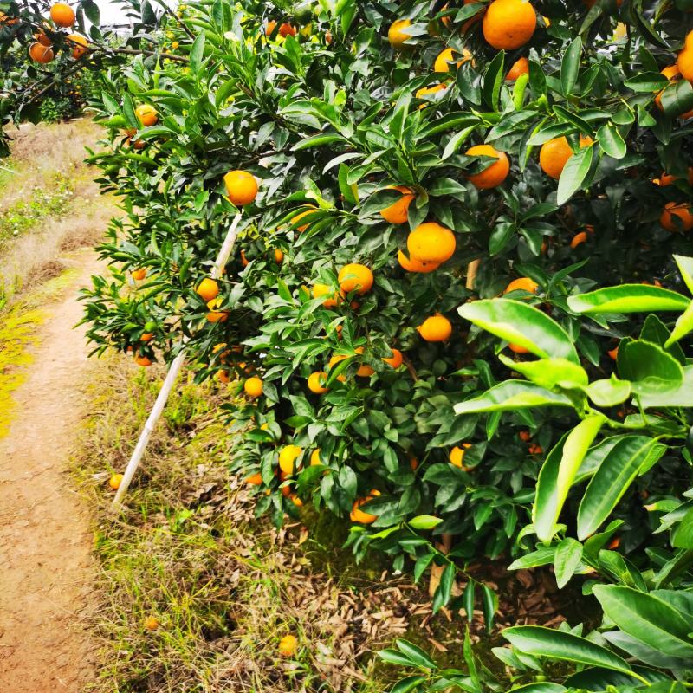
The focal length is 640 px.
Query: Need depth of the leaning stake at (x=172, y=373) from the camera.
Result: I'd say 183 cm.
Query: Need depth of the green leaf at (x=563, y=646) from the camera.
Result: I'd say 55 cm.
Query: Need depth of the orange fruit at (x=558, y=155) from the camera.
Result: I'd say 81 cm.
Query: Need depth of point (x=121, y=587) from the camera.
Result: I'd say 166 cm.
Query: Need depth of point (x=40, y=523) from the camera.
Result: I'd say 197 cm.
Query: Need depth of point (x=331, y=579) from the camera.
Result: I'd say 158 cm.
